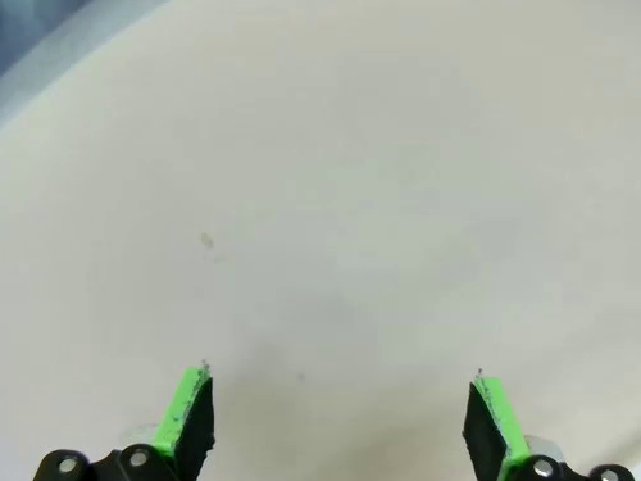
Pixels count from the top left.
depth of the spot at pixel (446, 268)
Answer in cm. Just the number.
24.1
Looking at this photo, is the spot at pixel (77, 69) or the spot at pixel (376, 377) farther from where the picture was taken?
spot at pixel (77, 69)
Is it the spot at pixel (162, 125) or the spot at pixel (499, 472) that's farther from the camera?
spot at pixel (162, 125)
which is nearer, the spot at pixel (536, 479) or the spot at pixel (264, 42)
spot at pixel (536, 479)
